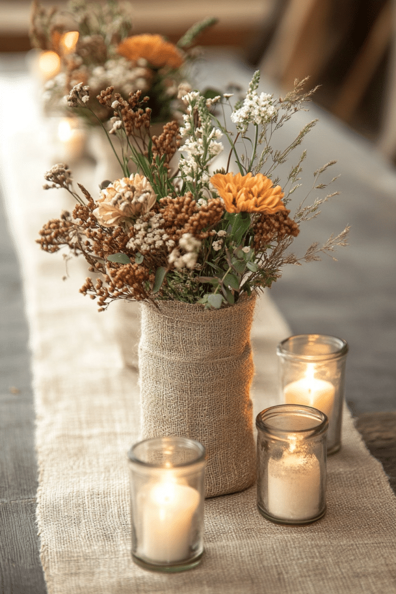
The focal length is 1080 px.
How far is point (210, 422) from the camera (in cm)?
89.6
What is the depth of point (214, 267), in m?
0.846
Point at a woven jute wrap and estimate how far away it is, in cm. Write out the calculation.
Location: (200, 385)
Edges: (177, 301), (231, 492)
Size in the image = √((231 - 177)² + (492 - 301)²) = 198 px
True size ≈ 16.4 cm
Depth = focal length · true size / size in the image = 1080 · 16.4 / 198 = 89.5 cm
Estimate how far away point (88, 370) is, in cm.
118.5
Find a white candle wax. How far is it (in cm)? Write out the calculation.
Location: (167, 521)
Edges: (161, 562), (174, 483)
Size in the image = √((174 - 161)² + (562 - 483)²) = 80 px
True size ≈ 6.0 cm
Depth = focal length · true size / size in the image = 1080 · 6.0 / 80 = 81.0 cm
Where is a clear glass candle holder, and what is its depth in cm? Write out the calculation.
Location: (167, 502)
Edges: (167, 437), (167, 570)
Size in the image = 570 - 437 = 133 px
True size ≈ 9.9 cm
Depth = focal length · true size / size in the image = 1080 · 9.9 / 133 = 80.4 cm
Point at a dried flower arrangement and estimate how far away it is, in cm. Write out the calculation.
Location: (189, 204)
Edges: (44, 249), (334, 162)
Size in the image = √((334 - 44)² + (249 - 162)²) = 303 px
True size ≈ 23.9 cm
Depth = focal length · true size / size in the image = 1080 · 23.9 / 303 = 85.2 cm
